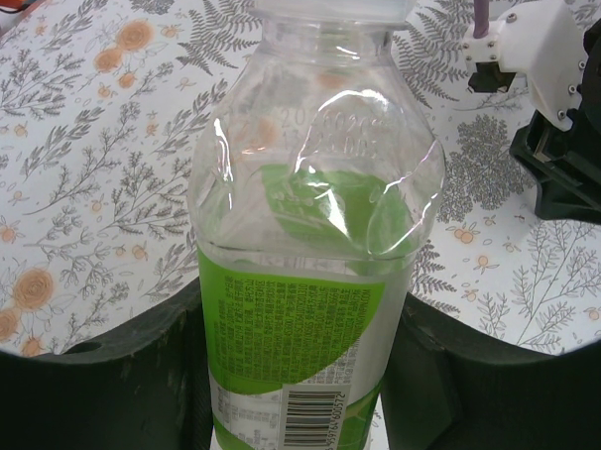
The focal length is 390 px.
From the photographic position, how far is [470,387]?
0.062 metres

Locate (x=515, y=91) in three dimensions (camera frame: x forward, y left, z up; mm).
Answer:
(385, -212, 132)

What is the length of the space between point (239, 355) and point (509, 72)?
0.231m

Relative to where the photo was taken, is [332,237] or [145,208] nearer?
[332,237]

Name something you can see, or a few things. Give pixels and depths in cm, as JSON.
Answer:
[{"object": "green-labelled bottle", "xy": [312, 225], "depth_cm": 7.7}]

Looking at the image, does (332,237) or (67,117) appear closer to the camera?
(332,237)

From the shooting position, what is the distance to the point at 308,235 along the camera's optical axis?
0.253 feet

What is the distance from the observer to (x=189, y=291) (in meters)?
0.110

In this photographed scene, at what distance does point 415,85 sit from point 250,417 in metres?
0.373

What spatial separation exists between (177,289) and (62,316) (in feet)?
0.366

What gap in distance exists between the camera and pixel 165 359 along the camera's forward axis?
0.078m

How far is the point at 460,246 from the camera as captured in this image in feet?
1.141

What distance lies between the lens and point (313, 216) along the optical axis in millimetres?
77

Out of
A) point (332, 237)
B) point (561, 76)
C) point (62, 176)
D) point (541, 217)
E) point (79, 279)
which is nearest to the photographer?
point (332, 237)

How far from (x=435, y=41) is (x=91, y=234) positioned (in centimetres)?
40.2

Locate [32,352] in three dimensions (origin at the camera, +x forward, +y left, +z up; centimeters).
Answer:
(35.0, 24.7, -11.8)

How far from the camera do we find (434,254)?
347 mm

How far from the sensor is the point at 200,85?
16.21 inches
